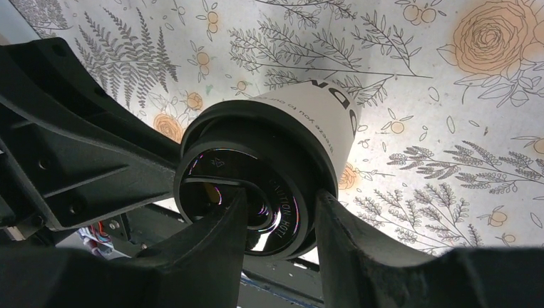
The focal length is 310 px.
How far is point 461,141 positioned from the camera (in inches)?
8.23

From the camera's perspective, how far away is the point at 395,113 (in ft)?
0.725

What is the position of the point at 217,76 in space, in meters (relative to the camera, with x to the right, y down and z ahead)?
(-0.048, -0.069, 0.276)

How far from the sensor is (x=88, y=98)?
0.183 meters

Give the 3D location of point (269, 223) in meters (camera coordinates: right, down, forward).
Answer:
(-0.001, 0.031, 0.139)

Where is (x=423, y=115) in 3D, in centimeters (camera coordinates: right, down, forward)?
(10.7, -2.7, 21.3)

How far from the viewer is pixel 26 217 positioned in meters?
0.170

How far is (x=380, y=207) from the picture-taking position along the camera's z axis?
260mm

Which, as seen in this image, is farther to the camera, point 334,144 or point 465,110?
point 465,110

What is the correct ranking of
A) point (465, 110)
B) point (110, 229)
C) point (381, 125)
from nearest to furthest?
1. point (465, 110)
2. point (381, 125)
3. point (110, 229)

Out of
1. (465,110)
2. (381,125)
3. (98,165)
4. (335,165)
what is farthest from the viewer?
(381,125)

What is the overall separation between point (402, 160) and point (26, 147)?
240mm

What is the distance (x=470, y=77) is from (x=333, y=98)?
0.089 metres

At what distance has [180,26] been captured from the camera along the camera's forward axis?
27.0 centimetres

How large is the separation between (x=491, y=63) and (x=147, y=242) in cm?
45.3

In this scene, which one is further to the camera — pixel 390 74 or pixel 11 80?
pixel 390 74

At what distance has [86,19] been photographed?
1.039 feet

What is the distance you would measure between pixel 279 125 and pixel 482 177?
16.8cm

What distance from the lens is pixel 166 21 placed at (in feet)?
0.901

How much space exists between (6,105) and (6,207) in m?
0.057

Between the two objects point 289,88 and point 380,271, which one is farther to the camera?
point 289,88

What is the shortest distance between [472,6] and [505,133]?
3.28 inches

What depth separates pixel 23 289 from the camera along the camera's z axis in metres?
0.032
